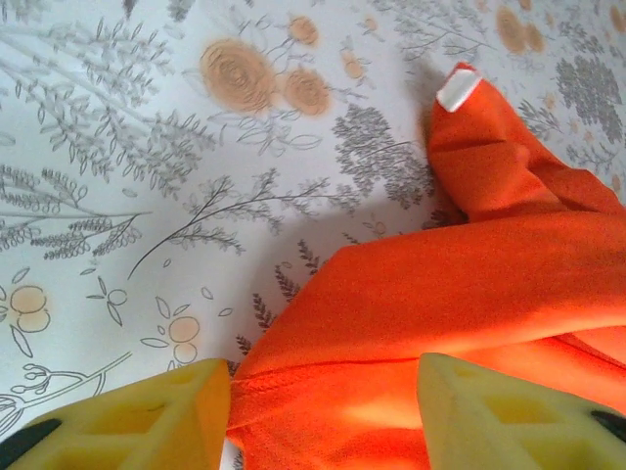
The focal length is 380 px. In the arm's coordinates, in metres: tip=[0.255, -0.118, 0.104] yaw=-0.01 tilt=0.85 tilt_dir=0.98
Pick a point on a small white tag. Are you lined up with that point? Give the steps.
Small white tag: at (459, 88)
Going straight down, the gripper lands at: (214, 352)
Error right in the picture ≈ 0.132 m
Error up in the picture ≈ 0.152 m
Picture right, in the arm's axes = (cos(yaw), sin(yaw)) = (cos(-0.01), sin(-0.01)) = (1.000, -0.010)
Picture up, in the arm's axes = (-sin(yaw), cos(yaw)) = (0.010, 1.000)
Move = error right × picture right + error up × picture up = 0.132 × (1.000, -0.010) + 0.152 × (0.010, 1.000) = (0.134, 0.151) m
Goal = tip + move = (0.255, -0.118) + (0.134, 0.151) = (0.389, 0.033) m
Length of the move = √(0.134² + 0.151²) = 0.202 m
Lined up (within 0.02 m)? 0.202 ≥ 0.02, so no
